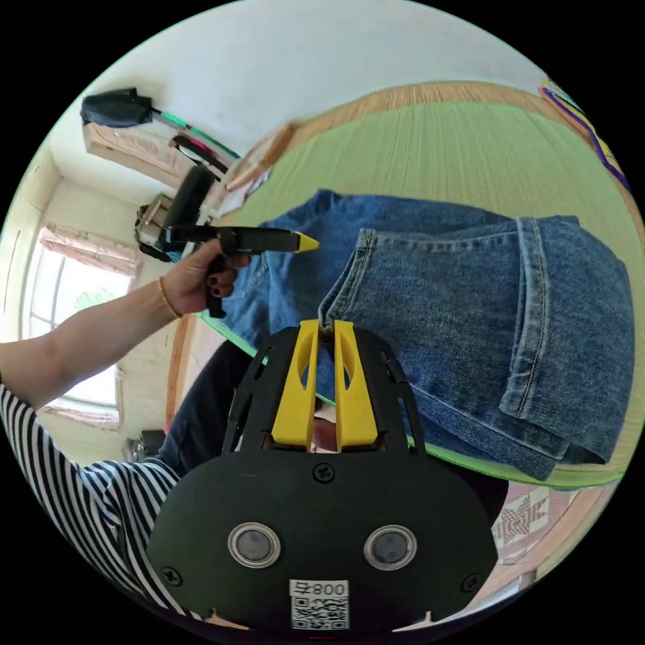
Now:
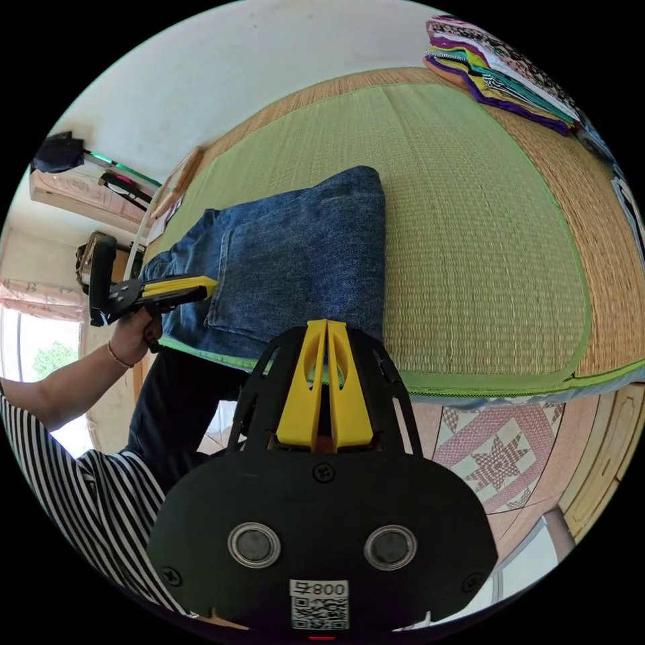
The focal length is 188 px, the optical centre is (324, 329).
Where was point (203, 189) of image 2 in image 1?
[300, 167]
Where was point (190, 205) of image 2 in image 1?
[281, 182]
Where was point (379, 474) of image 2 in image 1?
on the gripper
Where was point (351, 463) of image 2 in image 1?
on the gripper
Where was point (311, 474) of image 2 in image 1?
on the gripper
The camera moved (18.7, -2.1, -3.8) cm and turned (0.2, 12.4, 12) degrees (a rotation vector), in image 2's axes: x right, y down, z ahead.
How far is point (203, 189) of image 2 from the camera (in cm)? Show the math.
Match in image 1: (300, 167)
Lens distortion: too large to triangulate
Estimated depth: about 68.9 cm
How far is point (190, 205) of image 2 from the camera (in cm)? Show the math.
Match in image 1: (281, 182)
Lens distortion: too large to triangulate
Estimated depth: about 72.8 cm
